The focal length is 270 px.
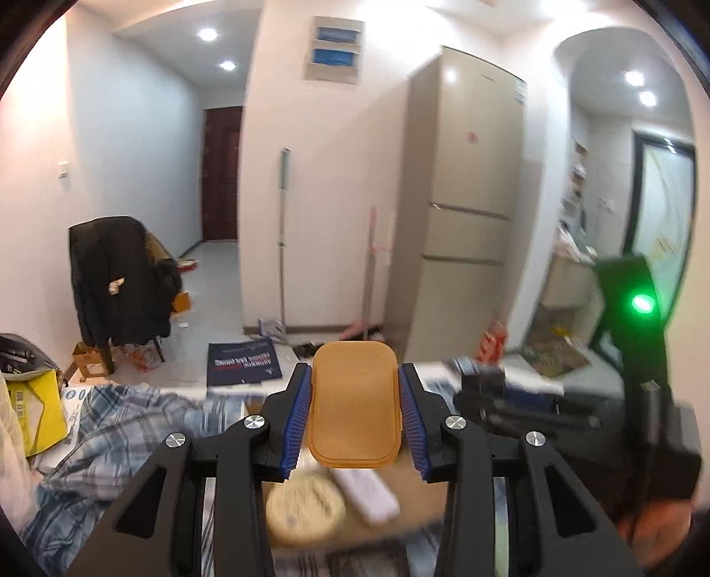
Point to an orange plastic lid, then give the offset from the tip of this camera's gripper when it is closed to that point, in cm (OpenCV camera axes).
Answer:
(355,406), offset (0.0, 1.3, -1.6)

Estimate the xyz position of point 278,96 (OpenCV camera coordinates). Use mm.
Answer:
(-429, -1146, 1184)

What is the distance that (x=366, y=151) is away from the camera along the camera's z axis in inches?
55.70

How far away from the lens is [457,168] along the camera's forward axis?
106.9cm

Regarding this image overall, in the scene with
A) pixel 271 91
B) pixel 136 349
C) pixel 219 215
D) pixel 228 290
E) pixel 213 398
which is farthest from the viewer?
pixel 219 215

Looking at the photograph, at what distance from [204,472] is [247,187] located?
5.225ft

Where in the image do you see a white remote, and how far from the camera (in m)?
(365, 493), 0.228 m

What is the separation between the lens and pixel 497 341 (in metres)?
1.533

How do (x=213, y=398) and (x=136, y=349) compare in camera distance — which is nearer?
(x=213, y=398)

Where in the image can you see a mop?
(281, 239)

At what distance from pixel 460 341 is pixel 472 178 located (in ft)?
2.996

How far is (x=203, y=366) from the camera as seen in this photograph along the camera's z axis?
1.399 meters

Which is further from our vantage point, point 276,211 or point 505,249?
point 276,211

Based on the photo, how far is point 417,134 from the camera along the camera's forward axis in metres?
1.202

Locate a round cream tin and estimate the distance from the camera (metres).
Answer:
[305,507], 0.182 metres

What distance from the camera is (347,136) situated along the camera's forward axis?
53.52 inches

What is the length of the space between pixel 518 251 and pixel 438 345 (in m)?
0.800

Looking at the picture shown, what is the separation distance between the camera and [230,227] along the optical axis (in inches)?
150.15

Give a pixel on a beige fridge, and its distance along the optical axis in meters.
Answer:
[466, 213], 1.167 meters

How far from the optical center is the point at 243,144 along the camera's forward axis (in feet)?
4.158

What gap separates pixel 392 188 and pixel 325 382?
1.595 m

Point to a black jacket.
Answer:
(119, 284)

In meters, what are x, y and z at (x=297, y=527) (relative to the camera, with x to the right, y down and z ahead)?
(-0.048, 0.188, 0.163)
